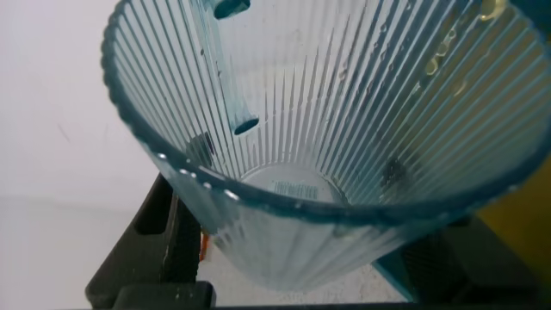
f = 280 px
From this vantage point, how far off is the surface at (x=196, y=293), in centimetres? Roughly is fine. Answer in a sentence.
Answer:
In camera coordinates, the surface at (x=196, y=293) has a depth of 6 cm.
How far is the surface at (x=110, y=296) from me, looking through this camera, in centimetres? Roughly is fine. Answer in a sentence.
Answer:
Along the camera's viewing axis, the surface at (x=110, y=296) is 6 cm out.
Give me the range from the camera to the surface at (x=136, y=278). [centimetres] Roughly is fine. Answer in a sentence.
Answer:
The camera sees the surface at (x=136, y=278) at a depth of 7 cm.
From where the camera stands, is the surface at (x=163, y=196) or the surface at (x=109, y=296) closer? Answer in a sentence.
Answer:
In the depth comparison of the surface at (x=163, y=196) and the surface at (x=109, y=296), the closer one is the surface at (x=109, y=296).
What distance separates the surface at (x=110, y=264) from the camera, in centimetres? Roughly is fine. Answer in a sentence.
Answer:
From the viewpoint of this photo, the surface at (x=110, y=264) is 7 cm away.
